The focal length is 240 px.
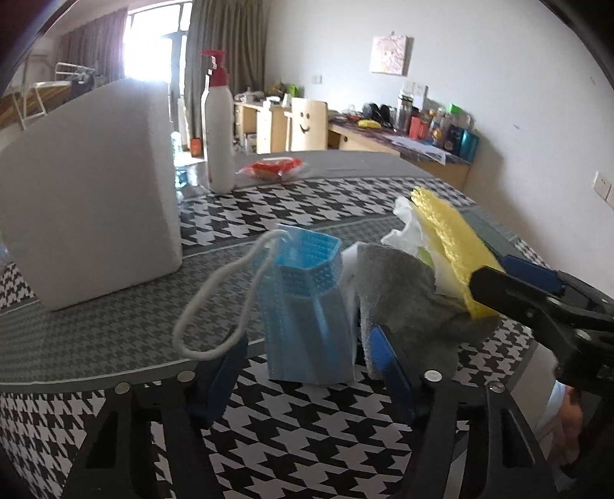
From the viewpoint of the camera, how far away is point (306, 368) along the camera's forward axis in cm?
11.6

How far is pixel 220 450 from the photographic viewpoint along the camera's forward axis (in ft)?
0.30

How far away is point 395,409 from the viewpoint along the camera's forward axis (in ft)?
0.38

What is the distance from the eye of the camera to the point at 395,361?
0.269 feet

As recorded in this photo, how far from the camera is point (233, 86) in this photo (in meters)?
2.56

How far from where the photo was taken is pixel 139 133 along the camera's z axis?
9.8 cm

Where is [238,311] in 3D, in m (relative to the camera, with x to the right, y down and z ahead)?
(-0.050, 0.032, 0.162)

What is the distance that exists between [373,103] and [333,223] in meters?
1.23

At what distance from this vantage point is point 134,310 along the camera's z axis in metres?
0.15

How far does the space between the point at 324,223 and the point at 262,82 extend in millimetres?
3694

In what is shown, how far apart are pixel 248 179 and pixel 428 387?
1.132 ft

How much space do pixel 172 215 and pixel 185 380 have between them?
0.15 meters

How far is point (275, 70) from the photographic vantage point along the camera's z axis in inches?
89.68

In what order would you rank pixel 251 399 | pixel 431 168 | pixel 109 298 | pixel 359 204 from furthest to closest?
pixel 431 168 > pixel 359 204 > pixel 109 298 > pixel 251 399

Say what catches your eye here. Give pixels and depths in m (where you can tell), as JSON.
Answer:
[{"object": "white pump bottle", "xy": [218, 127], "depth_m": 0.233}, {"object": "gray cloth", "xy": [406, 299], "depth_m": 0.140}, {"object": "blue face mask", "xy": [307, 307]}, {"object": "red packet", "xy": [274, 169], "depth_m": 0.321}, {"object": "big white foam box", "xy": [88, 200]}]

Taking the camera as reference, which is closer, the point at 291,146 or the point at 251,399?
the point at 251,399

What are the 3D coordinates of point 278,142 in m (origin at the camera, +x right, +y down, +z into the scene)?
(-0.224, -0.946, 1.606)
